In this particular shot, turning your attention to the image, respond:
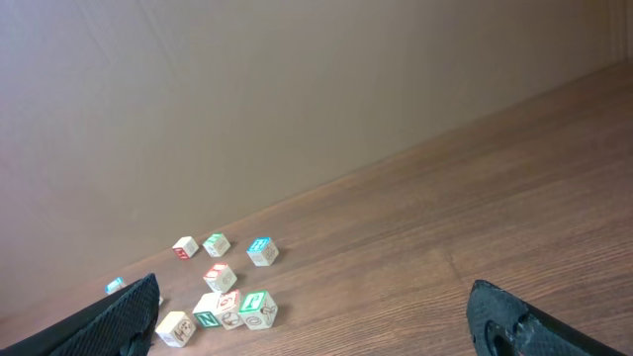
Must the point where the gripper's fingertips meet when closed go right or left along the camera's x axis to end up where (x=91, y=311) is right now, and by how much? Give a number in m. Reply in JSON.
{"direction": "left", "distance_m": 0.049}

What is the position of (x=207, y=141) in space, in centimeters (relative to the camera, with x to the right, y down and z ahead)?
(-20.2, -6.7, 60.9)

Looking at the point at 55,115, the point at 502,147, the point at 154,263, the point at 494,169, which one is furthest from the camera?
the point at 154,263

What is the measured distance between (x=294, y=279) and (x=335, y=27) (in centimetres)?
40.5

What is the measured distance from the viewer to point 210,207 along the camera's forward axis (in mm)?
666

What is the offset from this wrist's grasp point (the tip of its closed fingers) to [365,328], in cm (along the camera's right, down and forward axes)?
(5.0, 11.1, 21.3)

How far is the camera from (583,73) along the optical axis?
1.864 feet

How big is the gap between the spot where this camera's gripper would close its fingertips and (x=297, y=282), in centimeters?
33.5

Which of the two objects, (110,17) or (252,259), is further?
(110,17)

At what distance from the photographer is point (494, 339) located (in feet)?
0.269

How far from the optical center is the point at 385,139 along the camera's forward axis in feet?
2.016

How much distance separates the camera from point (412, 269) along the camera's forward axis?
34.7 centimetres

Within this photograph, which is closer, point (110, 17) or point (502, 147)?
point (502, 147)

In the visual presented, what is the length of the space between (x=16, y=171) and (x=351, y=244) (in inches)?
26.51

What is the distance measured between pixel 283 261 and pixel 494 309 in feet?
1.336

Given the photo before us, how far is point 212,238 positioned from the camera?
0.573m

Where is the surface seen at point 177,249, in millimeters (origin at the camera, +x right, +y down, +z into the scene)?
(-259, 138, 608)

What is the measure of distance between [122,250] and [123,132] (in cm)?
27.9

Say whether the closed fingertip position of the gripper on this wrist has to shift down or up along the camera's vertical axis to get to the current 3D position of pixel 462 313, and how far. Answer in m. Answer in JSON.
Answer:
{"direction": "down", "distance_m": 0.084}

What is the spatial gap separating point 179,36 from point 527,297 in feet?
1.938

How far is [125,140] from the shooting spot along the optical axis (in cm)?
60.5

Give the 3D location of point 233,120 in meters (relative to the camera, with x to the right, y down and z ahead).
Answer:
(-0.147, -0.105, 0.594)

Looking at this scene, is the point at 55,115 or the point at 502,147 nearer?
the point at 502,147

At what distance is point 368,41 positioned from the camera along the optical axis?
54.4cm

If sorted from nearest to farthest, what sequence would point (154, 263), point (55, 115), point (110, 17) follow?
1. point (110, 17)
2. point (55, 115)
3. point (154, 263)

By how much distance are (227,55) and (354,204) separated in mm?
332

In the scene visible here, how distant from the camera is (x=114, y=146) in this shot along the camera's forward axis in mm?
609
